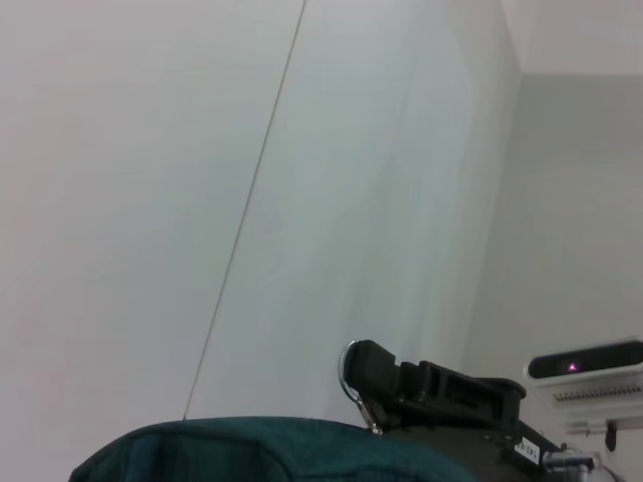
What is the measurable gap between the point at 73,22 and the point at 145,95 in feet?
0.294

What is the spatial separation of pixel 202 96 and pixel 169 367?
0.903ft

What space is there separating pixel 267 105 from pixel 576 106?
137.7 cm

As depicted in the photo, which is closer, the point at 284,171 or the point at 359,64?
the point at 284,171

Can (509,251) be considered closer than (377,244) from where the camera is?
No

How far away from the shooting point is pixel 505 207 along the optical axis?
1785 millimetres

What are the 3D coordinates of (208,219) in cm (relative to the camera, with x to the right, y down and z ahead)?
(-11.3, -2.6, 64.7)

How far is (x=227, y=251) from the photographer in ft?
2.244

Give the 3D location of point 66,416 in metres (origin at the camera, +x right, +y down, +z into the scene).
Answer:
(-0.209, 0.145, 0.519)

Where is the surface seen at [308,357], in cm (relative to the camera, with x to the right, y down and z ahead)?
(-0.9, 16.5, 88.5)

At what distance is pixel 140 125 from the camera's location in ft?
1.800

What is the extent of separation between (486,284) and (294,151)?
110.6cm

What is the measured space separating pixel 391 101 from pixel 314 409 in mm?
514

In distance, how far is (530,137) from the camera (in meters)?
1.825

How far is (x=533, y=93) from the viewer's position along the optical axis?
186.3 centimetres

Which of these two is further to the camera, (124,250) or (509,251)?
(509,251)

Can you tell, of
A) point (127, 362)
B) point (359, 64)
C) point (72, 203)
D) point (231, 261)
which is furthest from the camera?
point (359, 64)

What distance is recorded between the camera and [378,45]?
3.137 ft

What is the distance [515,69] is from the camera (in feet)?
5.801

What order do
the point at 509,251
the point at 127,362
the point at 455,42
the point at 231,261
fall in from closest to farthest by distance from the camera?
the point at 127,362
the point at 231,261
the point at 455,42
the point at 509,251

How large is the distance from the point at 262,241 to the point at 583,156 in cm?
132.2

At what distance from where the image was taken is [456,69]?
51.36 inches

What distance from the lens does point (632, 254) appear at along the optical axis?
161.7 cm
